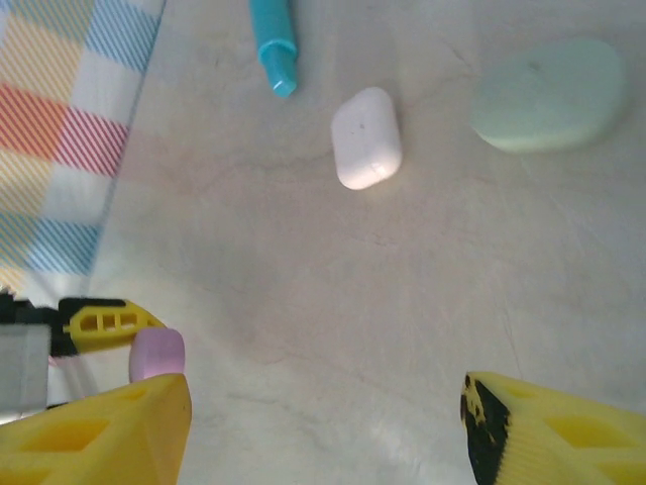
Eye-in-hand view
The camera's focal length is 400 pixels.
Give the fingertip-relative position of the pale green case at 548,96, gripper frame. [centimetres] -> Right by 9.1 cm / up by 5.6 cm / forward by 10.2 cm
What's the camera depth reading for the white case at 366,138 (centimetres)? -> 23.2 cm
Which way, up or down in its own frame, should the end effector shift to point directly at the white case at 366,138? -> Up
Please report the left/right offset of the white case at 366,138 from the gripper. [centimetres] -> Right by 2.6 cm
